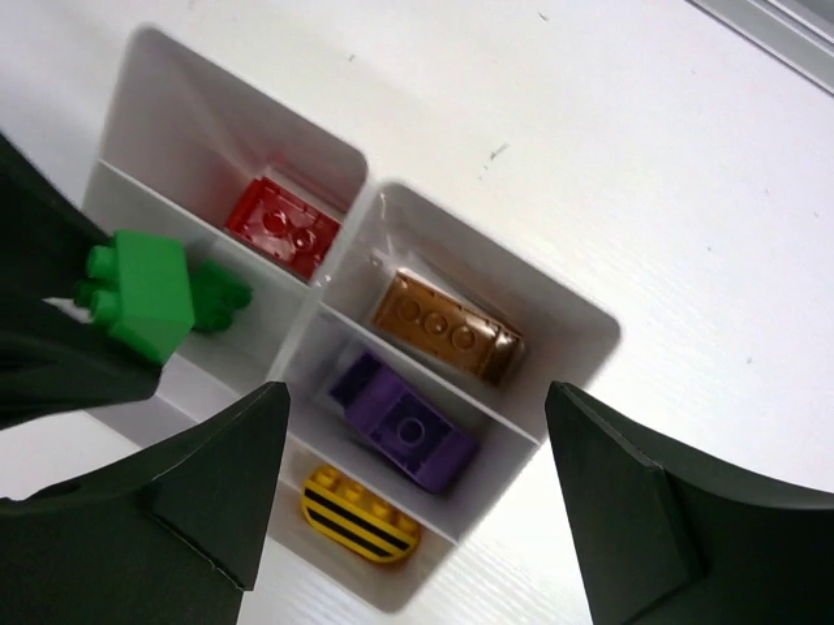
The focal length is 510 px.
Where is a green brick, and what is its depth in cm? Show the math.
Location: (134, 293)
Opposite edges: (88, 255), (195, 318)
Size in pixels = √((195 - 88)² + (318 - 255)²) = 124 px
Physical size ≈ 3.4 cm
Distance = focal length · physical size / size in pixels = 510 · 3.4 / 124 = 14.0 cm
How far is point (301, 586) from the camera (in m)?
0.280
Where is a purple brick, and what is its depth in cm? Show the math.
Location: (421, 442)
Opposite edges: (344, 375), (459, 472)
Size in pixels = √((459 - 344)² + (472 - 375)²) = 150 px
Physical size ≈ 7.5 cm
Distance = focal length · physical size / size in pixels = 510 · 7.5 / 150 = 25.5 cm
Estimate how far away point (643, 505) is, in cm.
8.6
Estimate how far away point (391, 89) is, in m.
0.306
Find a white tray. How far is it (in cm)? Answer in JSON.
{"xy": [192, 133], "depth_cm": 22.1}
